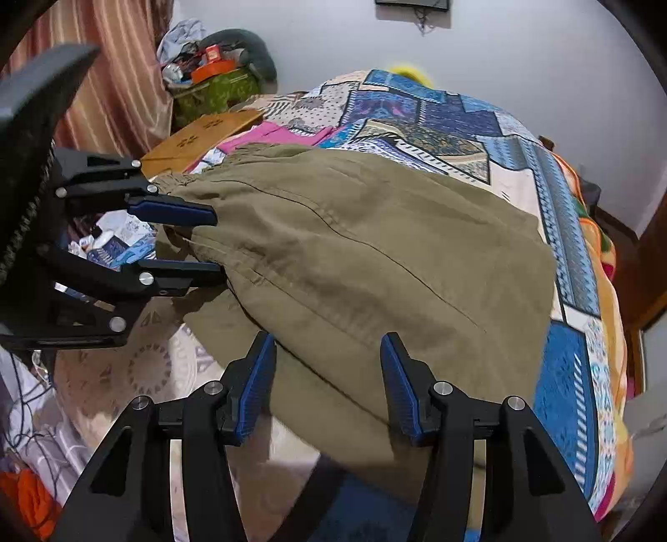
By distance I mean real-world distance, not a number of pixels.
The segment joining pixel (266, 417) and pixel (204, 324) has a length of 6 centimeters.
In the comparison between pixel (348, 125) and pixel (284, 263), the closer to the camera is pixel (284, 263).
Comparing pixel (204, 324) with pixel (121, 336), the object at greater depth is pixel (204, 324).
From where the picture was taken, pixel (266, 417) is about 10 centimeters away.
Of pixel (357, 295) and pixel (398, 77), the more remote from the camera is pixel (398, 77).
Measured in 3D, the distance from pixel (284, 263) to pixel (121, 336) is 9 centimeters.
